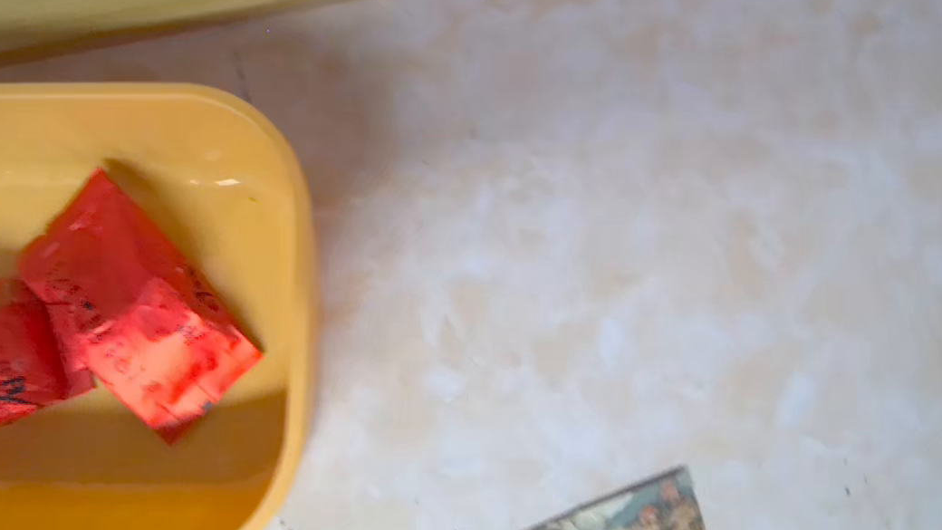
### depth of the red tea bag at (141, 319)
[mm] Tell me briefly.
Approximately 259 millimetres.

### Quick question, how long is the red tea bag at (141, 319), in mm? Tell me briefly.
Somewhere around 104 millimetres.

